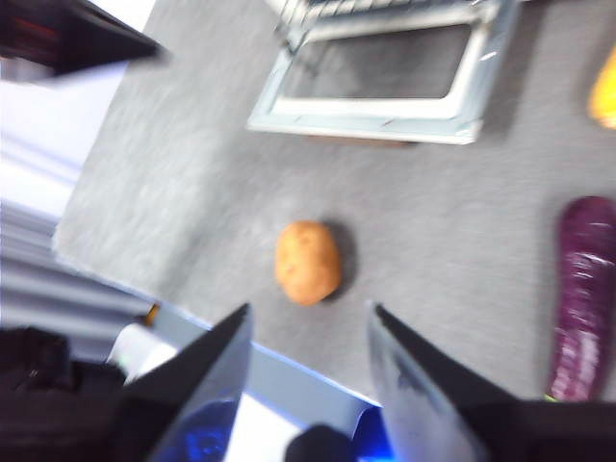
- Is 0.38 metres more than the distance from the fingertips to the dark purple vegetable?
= Yes.
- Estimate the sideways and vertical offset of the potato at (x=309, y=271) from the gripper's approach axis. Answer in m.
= left 0.005, down 0.115
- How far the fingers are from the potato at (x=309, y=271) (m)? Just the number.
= 0.279
